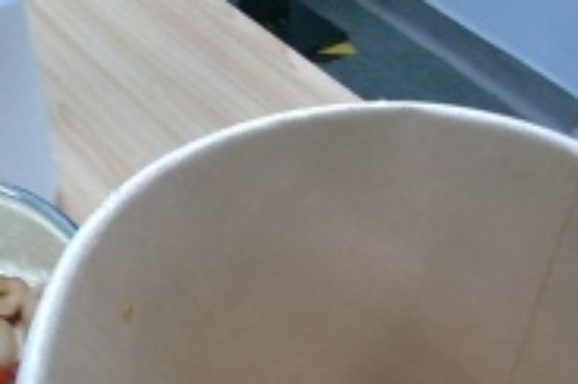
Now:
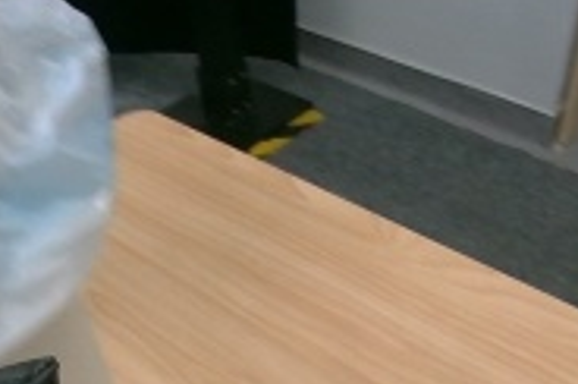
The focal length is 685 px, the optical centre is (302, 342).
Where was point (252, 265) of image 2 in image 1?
[224, 115]
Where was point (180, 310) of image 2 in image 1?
[143, 138]
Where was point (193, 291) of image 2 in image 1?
[160, 124]
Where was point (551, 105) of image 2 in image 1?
out of view
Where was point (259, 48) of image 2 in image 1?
out of view
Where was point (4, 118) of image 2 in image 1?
out of view
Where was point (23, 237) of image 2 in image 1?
out of view
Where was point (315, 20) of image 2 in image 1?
out of view
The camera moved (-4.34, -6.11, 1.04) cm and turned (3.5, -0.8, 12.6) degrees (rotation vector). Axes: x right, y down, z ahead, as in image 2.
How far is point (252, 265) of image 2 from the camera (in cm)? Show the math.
Same point in image 1: (224, 115)
Lens distortion: small
Without the rotation = (224, 115) rotated by (-3.5, 0.8, -12.6) degrees = (193, 181)
Disparity in y = 181 - 265 = -84 px
Pixels from centre = 181 - 342 = -161 px
Depth = (focal length × move down - pixels from centre × move ahead) / disparity = (685 × (-6.11) - (-161) × 1.04) / (-84) = (-4185.35 - (-167.44)) / (-84) = -4017.91 / (-84) = 47.8 cm
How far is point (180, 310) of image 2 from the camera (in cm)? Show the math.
Same point in image 1: (143, 138)
Lens distortion: small
Without the rotation = (143, 138) rotated by (-3.5, 0.8, -12.6) degrees = (120, 221)
Disparity in y = 221 - 310 = -89 px
Pixels from centre = 221 - 342 = -121 px
Depth = (focal length × move down - pixels from centre × move ahead) / disparity = (685 × (-6.11) - (-121) × 1.04) / (-89) = (-4185.35 - (-125.84)) / (-89) = -4059.51 / (-89) = 45.6 cm
